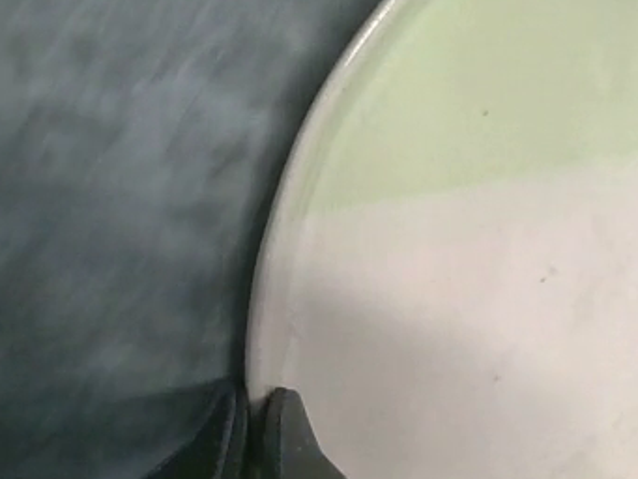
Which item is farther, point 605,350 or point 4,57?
point 605,350

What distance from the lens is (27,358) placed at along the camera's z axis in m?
0.122

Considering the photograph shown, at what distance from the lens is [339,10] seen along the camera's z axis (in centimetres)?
14.9

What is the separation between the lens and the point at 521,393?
0.180 meters

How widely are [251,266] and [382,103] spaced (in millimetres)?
43

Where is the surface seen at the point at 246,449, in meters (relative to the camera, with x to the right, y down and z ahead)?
(-0.011, 0.032, 0.107)

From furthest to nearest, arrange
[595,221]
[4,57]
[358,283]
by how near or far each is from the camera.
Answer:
[595,221], [358,283], [4,57]

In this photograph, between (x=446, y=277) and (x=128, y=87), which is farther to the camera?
(x=446, y=277)

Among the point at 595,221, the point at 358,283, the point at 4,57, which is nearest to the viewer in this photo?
the point at 4,57

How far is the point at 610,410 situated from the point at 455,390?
5.0 cm

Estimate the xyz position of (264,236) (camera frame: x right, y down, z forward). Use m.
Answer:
(-0.011, 0.000, 0.148)

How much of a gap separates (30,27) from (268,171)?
0.165ft

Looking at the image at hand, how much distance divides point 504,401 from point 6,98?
12.9 cm

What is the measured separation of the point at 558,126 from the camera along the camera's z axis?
0.169 metres

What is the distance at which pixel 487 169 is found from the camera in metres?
0.165

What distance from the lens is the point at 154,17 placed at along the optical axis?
0.126 metres

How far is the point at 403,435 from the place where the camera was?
16.9cm

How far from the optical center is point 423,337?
16.6cm

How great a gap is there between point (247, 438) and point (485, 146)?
0.281ft

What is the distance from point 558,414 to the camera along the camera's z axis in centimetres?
18.5

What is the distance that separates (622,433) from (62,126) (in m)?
0.161

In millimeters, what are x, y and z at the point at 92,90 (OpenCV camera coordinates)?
(-37, -24, 121)

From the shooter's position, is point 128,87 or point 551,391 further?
point 551,391
